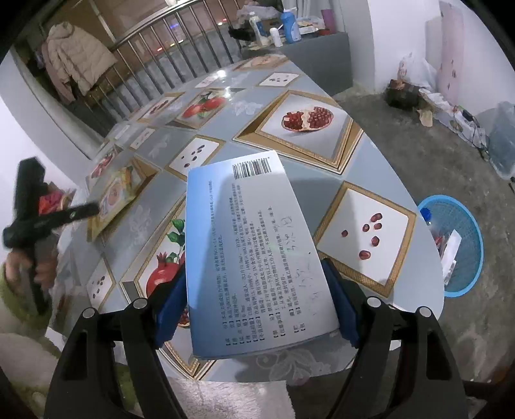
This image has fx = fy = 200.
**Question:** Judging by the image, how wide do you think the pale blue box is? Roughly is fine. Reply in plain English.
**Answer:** Best guess: 0.07 m.

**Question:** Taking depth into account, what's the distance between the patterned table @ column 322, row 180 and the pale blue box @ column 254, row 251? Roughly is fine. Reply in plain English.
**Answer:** My estimate is 0.09 m.

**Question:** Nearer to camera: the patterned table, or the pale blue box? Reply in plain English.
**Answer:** It looks like the pale blue box is nearer.

